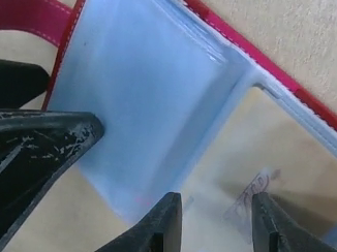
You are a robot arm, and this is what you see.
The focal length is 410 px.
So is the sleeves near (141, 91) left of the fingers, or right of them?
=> left
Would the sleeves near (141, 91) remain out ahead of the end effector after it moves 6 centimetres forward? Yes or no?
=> no
